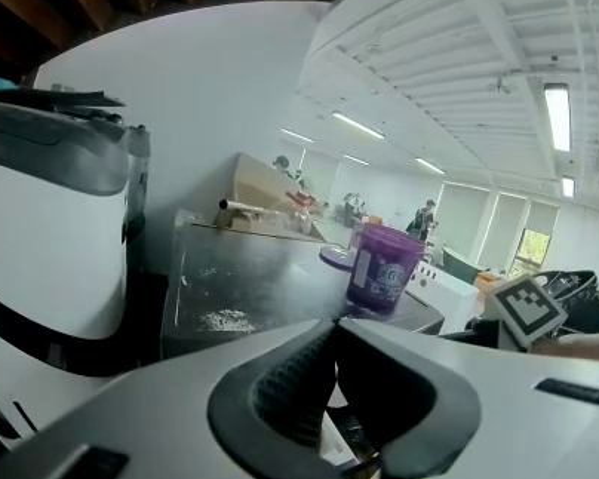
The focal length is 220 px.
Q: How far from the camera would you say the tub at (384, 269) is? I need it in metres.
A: 0.457 metres.
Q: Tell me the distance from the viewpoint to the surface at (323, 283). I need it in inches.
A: 21.3 inches.
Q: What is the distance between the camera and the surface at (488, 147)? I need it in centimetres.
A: 291.1 centimetres.
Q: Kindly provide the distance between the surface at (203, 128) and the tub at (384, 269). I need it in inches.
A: 57.0 inches.
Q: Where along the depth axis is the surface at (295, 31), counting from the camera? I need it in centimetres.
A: 127.5 centimetres.
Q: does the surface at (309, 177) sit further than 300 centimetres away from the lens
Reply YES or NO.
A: YES.
